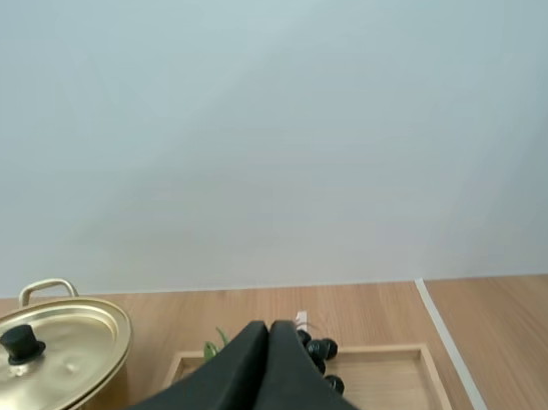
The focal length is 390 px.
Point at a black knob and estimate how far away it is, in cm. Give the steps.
Position in the image: (21, 343)
Opposite edges: (15, 327), (30, 360)
Size in pixels = sqrt((30 - 15)^2 + (360 - 327)^2) = 36 px
Physical size ≈ 3.0 cm
Distance = focal length * physical size / size in pixels = 390 * 3.0 / 36 = 32.5 cm
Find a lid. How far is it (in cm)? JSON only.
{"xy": [56, 349], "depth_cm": 33.8}
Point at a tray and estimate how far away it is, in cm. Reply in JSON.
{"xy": [393, 381], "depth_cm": 37.7}
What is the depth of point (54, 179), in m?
0.47
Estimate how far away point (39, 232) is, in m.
0.50
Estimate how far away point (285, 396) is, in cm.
6.8
